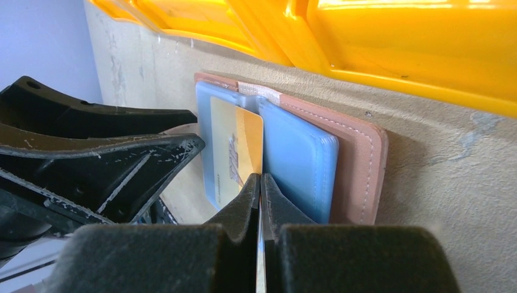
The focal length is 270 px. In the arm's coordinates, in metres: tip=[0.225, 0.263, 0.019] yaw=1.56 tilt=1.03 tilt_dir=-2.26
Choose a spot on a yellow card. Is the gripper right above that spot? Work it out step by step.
Yellow card: pixel (238, 124)
Spot straight below the gripper: (276, 172)
Gap right in the picture ≈ -0.019 m
Gap up in the picture ≈ 0.027 m
Picture right, in the arm's axes = (cos(yaw), sin(yaw)) = (cos(1.56), sin(1.56)) = (0.011, 1.000)
Picture up, in the arm's axes = (-sin(yaw), cos(yaw)) = (-1.000, 0.011)
Move = gap right · picture right + gap up · picture up = -0.019 · (0.011, 1.000) + 0.027 · (-1.000, 0.011) = (-0.027, -0.019) m
Target = tip + move = (0.225, 0.263) + (-0.027, -0.019) = (0.198, 0.244) m
Distance to move = √((-0.027)² + (-0.019)²) = 0.033 m
Lined up (within 0.02 m)? 0.033 ≥ 0.02, so no
